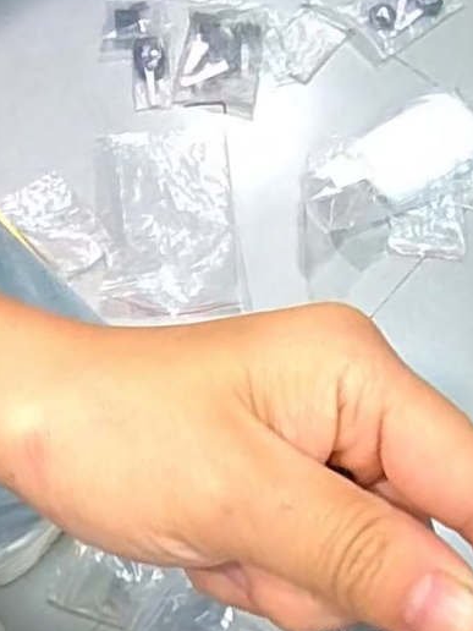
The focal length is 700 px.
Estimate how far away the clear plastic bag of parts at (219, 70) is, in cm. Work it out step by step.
Endpoints: (245, 10), (225, 113)
Real size ~ 12.1 cm
Size in the image = sqrt((245 - 225)**2 + (113 - 10)**2) = 105 px
Depth = focal length * real size / size in the image = 700 * 12.1 / 105 = 80.7 cm
